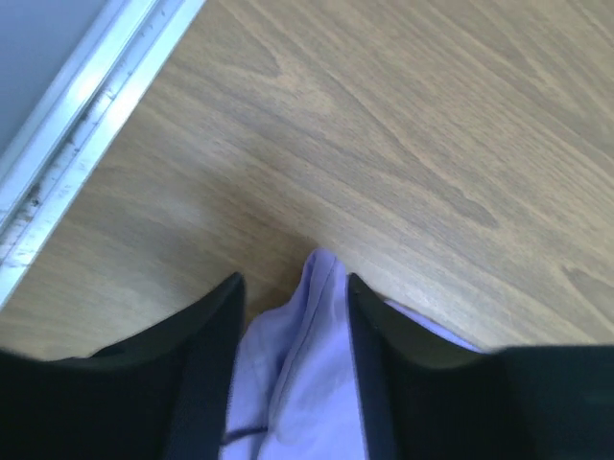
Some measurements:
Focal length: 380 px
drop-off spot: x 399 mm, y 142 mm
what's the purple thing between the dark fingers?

it's a piece of crumpled fabric.

nearer the camera? the spot at pixel (386, 410) or the spot at pixel (133, 254)

The spot at pixel (386, 410).

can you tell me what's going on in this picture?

two dark gripper fingers are over a crumpled purple cloth on a wood-grain surface, with a silvery metal rail in the top left corner.

Which one is deeper in the image, the metal rail seen at (76, 144) or the spot at pixel (520, 115)?

The spot at pixel (520, 115).

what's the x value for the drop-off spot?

the x value is 399 mm.

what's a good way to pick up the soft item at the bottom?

pinch a raised fold

Which is the more distant of the spot at pixel (154, 99) and the spot at pixel (498, 352)?

The spot at pixel (154, 99).

